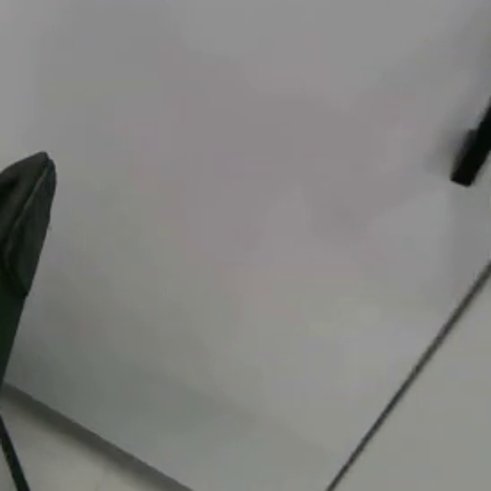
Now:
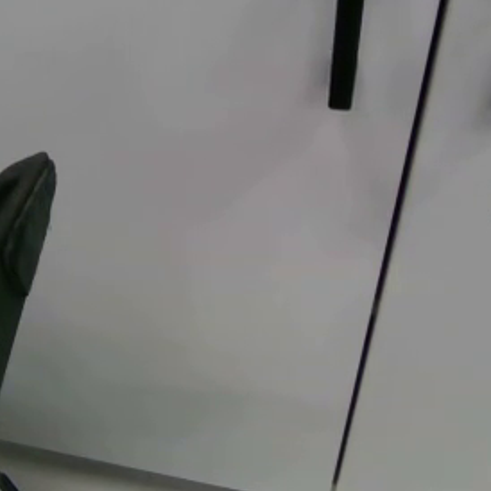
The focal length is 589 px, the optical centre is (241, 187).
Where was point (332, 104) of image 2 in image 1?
[454, 176]
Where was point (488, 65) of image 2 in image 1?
out of view
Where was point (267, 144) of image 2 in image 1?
[370, 191]
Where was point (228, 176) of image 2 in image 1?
[319, 209]
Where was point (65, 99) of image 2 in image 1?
[189, 89]
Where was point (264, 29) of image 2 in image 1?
[411, 85]
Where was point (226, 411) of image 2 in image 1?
[227, 422]
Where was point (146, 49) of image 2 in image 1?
[287, 68]
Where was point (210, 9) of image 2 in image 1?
[365, 51]
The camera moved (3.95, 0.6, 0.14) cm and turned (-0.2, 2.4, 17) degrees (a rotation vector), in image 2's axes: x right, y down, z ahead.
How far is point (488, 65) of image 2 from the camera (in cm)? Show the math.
In image 1: out of view, so can't triangulate
Estimated depth ≈ 26.8 cm
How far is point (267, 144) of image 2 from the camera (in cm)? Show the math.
In image 1: (370, 191)
Lens distortion: small
Corrected for the turn = (370, 191) rotated by (0.2, -2.4, -17) degrees = (340, 155)
Shift in x = 340 - 267 = 73 px
Pixels from centre = 340 - 241 = 99 px
Depth = (focal length * move right - pixels from centre * move ahead) / shift = (589 * 3.95 - 99 * 0.14) / 73 = (2326.55 - 13.86) / 73 = 2312.69 / 73 = 31.7 cm
